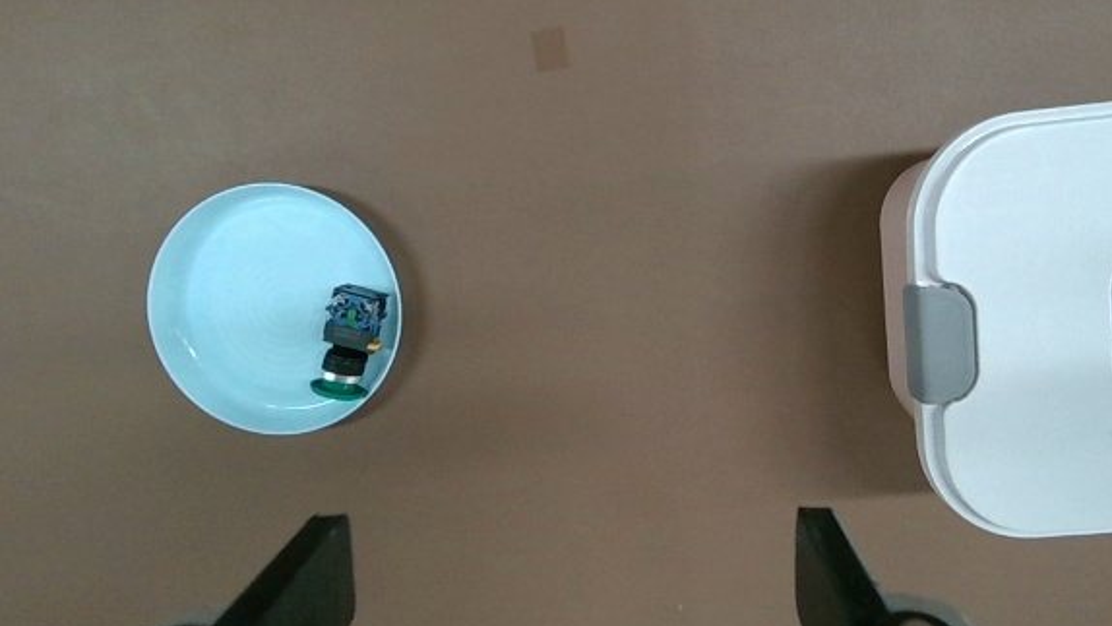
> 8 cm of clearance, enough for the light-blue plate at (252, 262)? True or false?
False.
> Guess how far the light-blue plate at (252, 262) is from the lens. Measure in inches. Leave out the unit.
21.8
